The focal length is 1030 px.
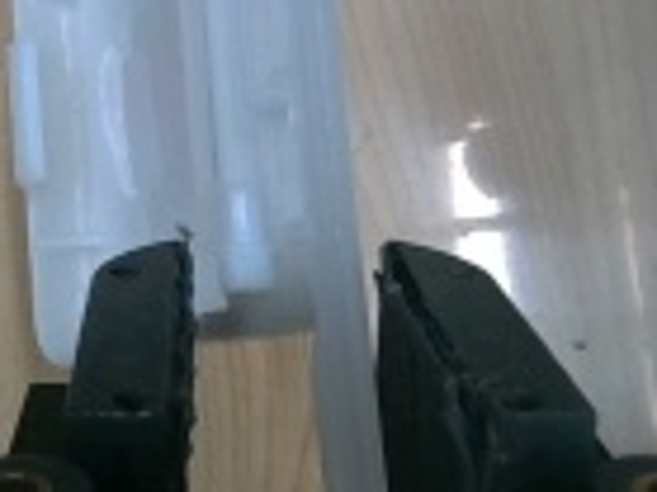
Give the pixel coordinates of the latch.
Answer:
[111,96]

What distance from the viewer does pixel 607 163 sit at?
0.637 feet

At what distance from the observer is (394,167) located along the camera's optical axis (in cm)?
19.1

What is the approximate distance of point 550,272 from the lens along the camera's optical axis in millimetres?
191

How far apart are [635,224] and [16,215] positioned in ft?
0.367

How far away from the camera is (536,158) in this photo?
0.634ft

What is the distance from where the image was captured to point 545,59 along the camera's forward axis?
19.6 cm

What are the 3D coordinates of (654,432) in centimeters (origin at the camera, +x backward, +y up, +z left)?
(-18.8, -3.3, -5.6)

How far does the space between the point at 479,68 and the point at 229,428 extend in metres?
0.080

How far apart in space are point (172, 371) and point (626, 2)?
146 millimetres

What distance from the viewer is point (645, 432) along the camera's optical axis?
188mm

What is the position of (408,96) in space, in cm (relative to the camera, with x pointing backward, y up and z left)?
(-19.2, 2.7, -1.4)

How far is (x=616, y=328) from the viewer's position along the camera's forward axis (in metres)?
0.190

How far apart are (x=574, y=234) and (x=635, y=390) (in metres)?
0.030

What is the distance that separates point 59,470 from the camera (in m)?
0.071
